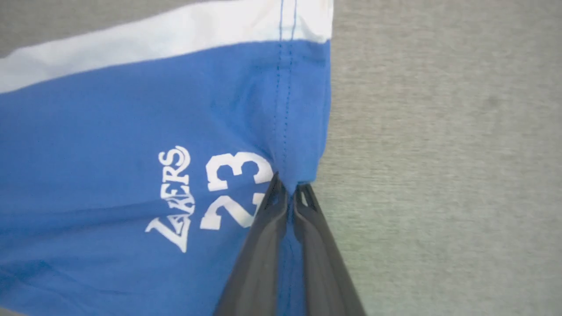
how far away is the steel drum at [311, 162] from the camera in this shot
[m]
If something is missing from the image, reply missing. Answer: missing
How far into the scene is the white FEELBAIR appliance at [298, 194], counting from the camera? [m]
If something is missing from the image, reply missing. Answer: missing
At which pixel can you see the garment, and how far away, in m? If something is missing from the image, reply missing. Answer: [131, 132], 0.10 meters
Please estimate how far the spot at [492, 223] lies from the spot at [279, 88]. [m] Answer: 0.13
